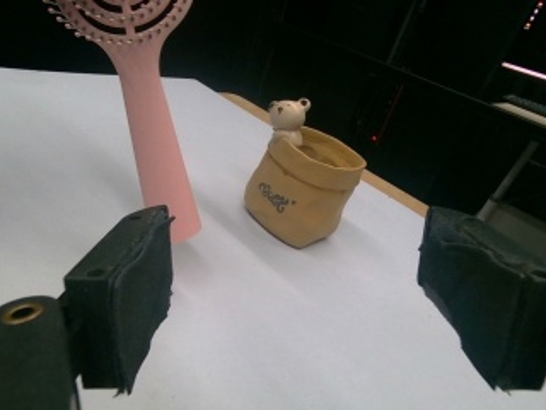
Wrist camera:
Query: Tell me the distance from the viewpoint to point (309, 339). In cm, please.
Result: About 22.5 cm
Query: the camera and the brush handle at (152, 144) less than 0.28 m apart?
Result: Yes
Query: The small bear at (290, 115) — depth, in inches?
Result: About 10.9 in
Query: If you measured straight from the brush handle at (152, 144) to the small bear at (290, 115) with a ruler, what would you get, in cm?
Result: About 11.8 cm
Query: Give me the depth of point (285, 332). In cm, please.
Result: About 22.4 cm
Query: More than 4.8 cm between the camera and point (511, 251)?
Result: Yes
